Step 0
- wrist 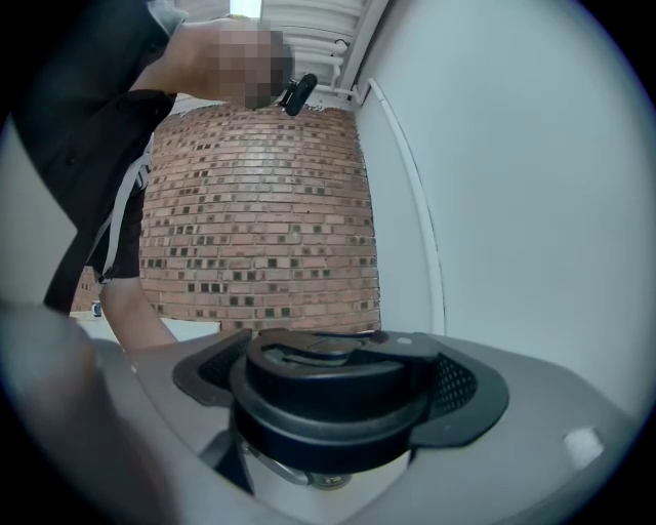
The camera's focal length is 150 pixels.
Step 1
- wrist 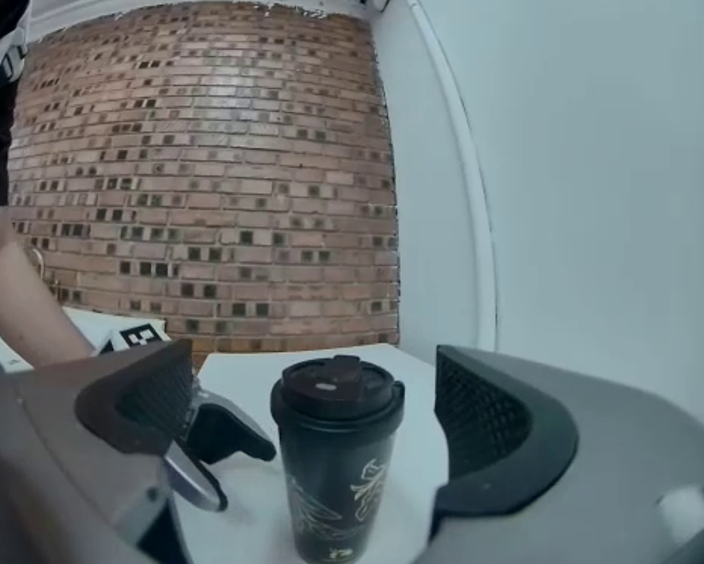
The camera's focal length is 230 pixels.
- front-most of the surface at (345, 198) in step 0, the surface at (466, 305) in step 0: The surface at (466, 305) in step 0
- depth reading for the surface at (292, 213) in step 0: 79.0 centimeters
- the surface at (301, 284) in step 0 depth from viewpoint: 74.6 centimeters
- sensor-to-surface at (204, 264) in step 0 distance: 64.5 centimeters
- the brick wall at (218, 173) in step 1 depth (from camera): 63.1 centimeters
